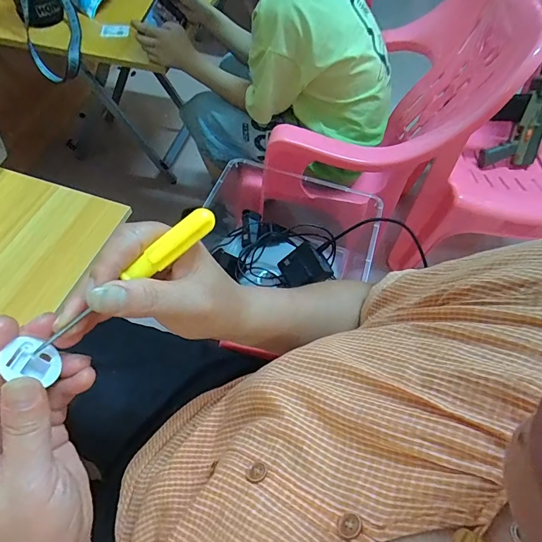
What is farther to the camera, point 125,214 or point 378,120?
point 378,120

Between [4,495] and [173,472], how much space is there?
0.414 ft

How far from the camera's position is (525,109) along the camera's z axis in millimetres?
908

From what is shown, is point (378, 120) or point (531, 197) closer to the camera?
point (378, 120)

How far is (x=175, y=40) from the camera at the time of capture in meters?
0.790

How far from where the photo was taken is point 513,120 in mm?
939

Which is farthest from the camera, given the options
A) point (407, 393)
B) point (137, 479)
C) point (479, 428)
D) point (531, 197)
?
point (531, 197)

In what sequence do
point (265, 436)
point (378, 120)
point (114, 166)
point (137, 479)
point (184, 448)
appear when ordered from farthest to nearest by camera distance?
point (114, 166)
point (378, 120)
point (137, 479)
point (184, 448)
point (265, 436)

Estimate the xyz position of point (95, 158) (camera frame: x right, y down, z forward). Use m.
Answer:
(-0.635, -0.406, 1.377)

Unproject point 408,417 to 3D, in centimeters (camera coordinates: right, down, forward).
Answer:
(7.8, 8.3, 21.5)

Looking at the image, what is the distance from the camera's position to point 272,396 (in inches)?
10.61

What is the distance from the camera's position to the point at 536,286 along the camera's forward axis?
231 mm

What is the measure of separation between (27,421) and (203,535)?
0.120m

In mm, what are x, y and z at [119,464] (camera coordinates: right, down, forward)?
(-178, 228, 449)

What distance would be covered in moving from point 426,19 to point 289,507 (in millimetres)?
946

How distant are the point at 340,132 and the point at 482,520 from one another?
0.738 meters

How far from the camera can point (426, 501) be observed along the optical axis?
0.621 feet

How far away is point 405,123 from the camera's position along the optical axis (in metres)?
0.893

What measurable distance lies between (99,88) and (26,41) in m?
0.270

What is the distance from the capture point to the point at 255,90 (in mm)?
822

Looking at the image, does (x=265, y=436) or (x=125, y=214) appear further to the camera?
(x=125, y=214)

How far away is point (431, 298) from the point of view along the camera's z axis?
28.6cm

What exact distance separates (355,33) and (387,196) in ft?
1.110
